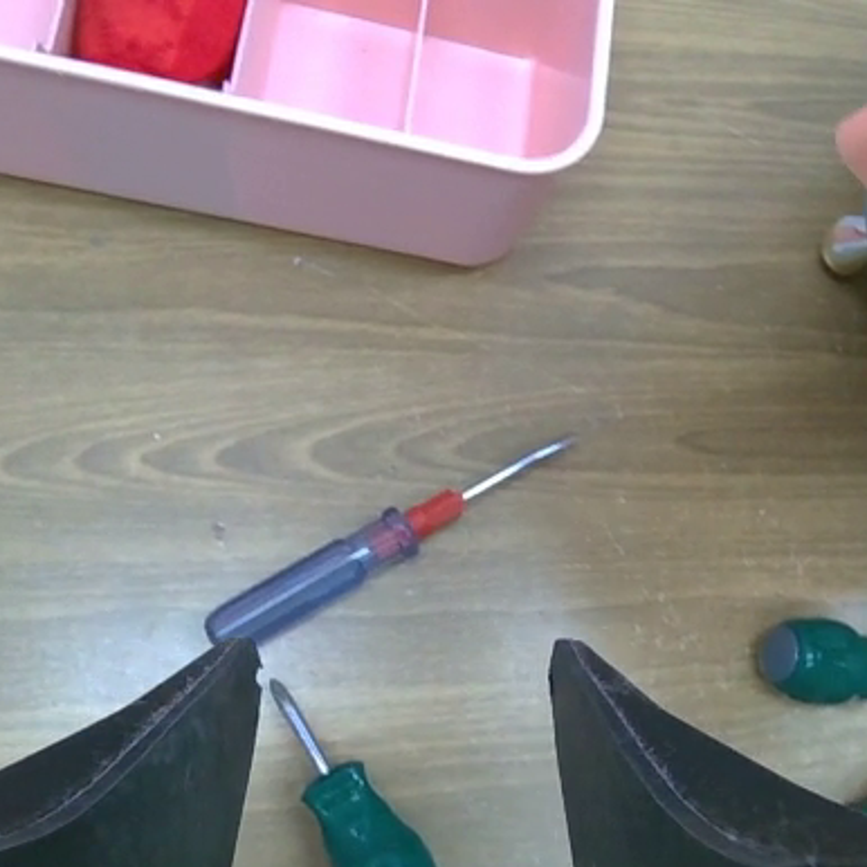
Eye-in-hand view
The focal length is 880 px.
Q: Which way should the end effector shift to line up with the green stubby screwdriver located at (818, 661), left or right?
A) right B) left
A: A) right
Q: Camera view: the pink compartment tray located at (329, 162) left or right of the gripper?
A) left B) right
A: A) left
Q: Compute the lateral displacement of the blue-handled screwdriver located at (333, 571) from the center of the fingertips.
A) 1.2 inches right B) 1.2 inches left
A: B) 1.2 inches left
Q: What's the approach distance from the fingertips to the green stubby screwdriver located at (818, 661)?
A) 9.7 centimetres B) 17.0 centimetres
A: A) 9.7 centimetres
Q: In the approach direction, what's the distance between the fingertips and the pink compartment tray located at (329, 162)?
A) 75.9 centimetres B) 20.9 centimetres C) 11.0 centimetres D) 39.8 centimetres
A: B) 20.9 centimetres
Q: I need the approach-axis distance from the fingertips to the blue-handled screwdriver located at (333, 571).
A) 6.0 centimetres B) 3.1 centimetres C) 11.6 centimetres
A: C) 11.6 centimetres
